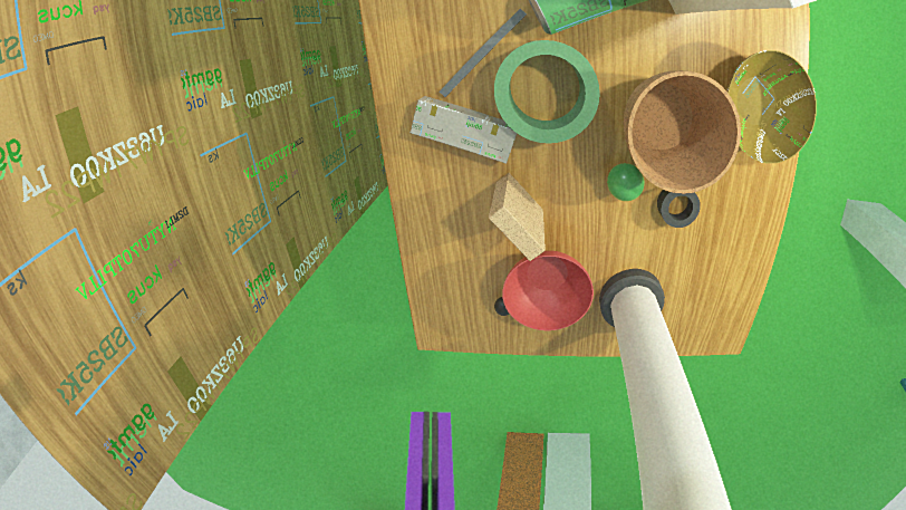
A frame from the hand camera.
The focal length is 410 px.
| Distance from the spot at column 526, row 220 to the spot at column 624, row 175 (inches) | 4.8 |
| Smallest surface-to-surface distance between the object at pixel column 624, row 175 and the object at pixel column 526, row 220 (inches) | 3.3 |
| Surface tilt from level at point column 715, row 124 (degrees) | 78 |
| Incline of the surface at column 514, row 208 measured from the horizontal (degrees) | 90 |
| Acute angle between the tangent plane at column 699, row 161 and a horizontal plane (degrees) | 78 |
